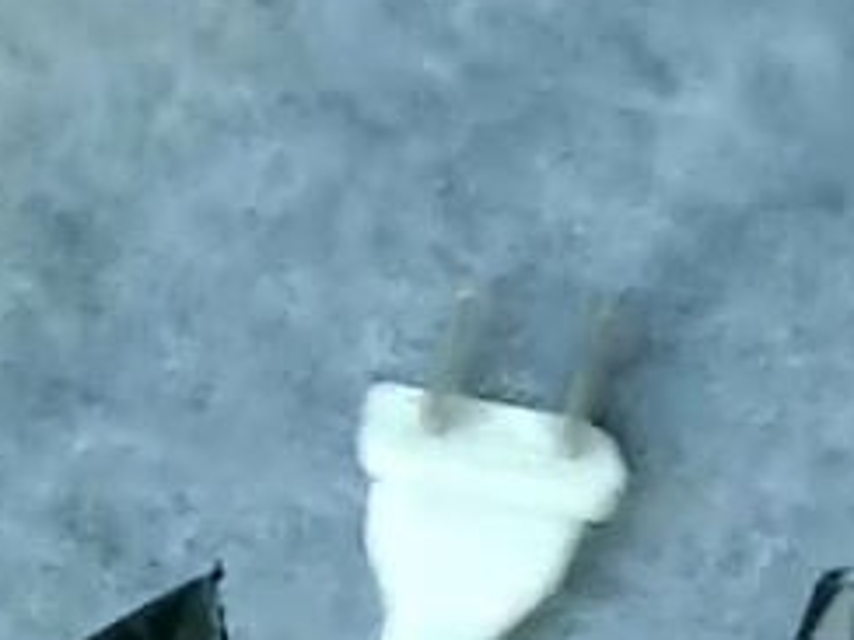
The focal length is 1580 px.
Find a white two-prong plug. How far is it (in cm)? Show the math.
Location: (488, 491)
Edge pixels: (365, 533), (582, 533)
Size in the image = 582 - 365 = 217 px
Real size: about 2.1 cm
Distance = focal length * real size / size in the image = 1580 * 2.1 / 217 = 15.3 cm
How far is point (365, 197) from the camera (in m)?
0.142
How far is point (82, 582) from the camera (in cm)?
16.0
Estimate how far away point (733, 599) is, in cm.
15.8
